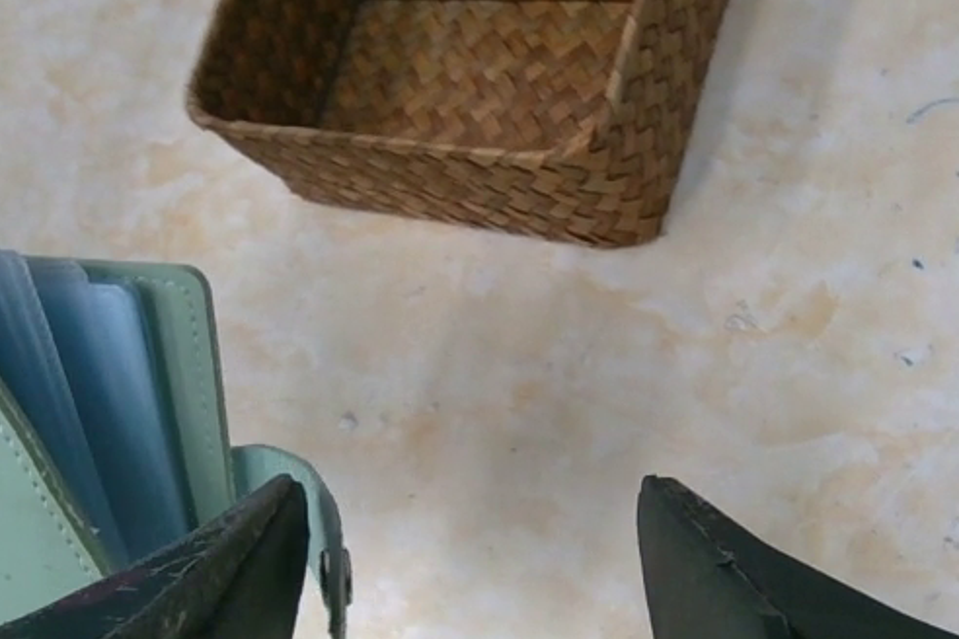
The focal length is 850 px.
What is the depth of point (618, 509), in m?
0.312
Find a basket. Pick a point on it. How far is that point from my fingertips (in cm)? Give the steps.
Where the fingertips would meet: pixel (477, 492), depth ≈ 14.9 cm
Basket: pixel (455, 168), depth ≈ 29.8 cm
Forward = object depth − fingertip depth = 29.8 − 14.9 = 14.9 cm
Right of the fingertips ≈ -1.2 cm
Down from the fingertips ≈ -9.4 cm
Distance = √(forward² + right² + down²) = √(14.9² + (-1.2)² + (-9.4)²) = 17.7 cm
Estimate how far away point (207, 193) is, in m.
0.441
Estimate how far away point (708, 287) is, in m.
0.317
